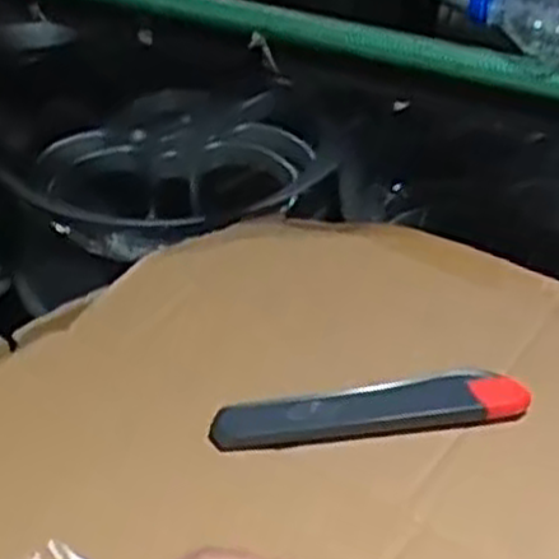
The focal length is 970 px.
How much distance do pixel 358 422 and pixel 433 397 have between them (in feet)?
0.134

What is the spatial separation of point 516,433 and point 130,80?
921mm

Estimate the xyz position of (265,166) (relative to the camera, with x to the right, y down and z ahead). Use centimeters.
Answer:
(-1.7, -13.6, 118.9)

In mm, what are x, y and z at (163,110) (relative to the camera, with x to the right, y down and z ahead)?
(-155, -226, 1325)

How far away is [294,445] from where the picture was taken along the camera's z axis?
49.4 cm

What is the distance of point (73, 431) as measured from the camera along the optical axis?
500 millimetres

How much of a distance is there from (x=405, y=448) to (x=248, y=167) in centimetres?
74.2

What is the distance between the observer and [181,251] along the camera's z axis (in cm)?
60.0

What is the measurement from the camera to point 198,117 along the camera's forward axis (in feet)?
4.314

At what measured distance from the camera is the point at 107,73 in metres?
1.299

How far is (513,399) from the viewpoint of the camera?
0.493m

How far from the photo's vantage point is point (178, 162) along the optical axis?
3.917 ft

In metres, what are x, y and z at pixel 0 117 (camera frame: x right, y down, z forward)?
(-0.372, -0.214, 1.316)

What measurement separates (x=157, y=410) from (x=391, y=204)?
2.059 ft

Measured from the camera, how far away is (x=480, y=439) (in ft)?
1.660

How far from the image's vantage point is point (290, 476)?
48.0cm
